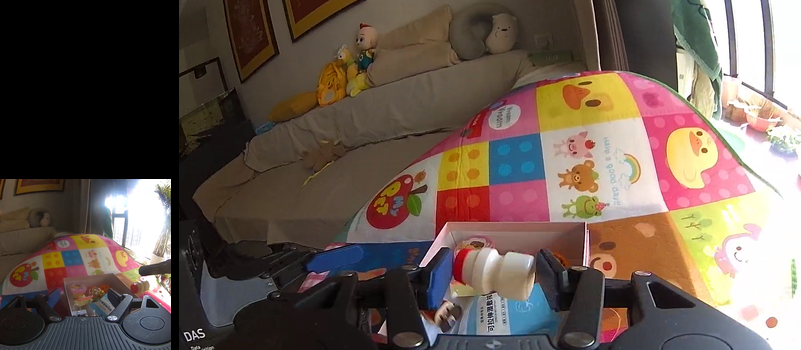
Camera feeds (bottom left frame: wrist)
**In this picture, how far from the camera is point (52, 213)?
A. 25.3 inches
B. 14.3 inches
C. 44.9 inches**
C

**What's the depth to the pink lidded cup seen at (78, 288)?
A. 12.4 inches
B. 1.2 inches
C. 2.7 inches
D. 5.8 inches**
A

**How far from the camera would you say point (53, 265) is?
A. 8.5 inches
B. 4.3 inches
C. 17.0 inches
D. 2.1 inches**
C

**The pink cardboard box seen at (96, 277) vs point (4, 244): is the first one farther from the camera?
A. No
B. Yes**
A

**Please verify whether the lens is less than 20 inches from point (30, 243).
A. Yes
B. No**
B

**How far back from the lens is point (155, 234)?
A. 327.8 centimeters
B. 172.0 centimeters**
B

